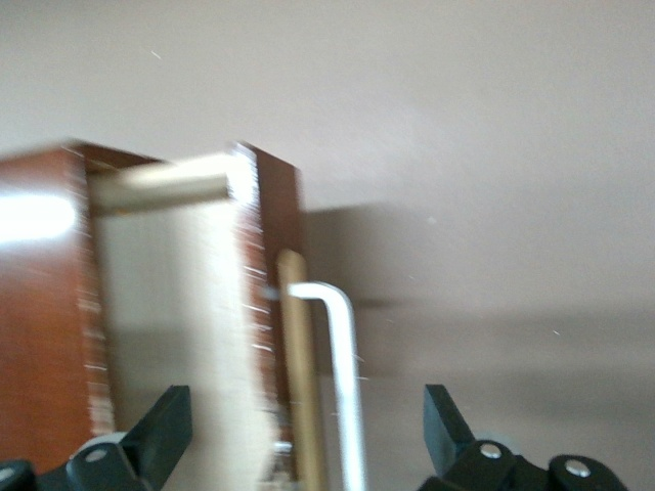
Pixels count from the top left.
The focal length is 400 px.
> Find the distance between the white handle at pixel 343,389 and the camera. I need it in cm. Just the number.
24.1
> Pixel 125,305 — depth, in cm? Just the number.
23.9
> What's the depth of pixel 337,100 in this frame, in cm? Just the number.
38.2
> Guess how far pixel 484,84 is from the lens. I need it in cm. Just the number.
34.3
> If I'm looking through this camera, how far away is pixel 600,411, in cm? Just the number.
33.0
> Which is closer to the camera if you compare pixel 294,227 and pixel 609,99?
pixel 294,227
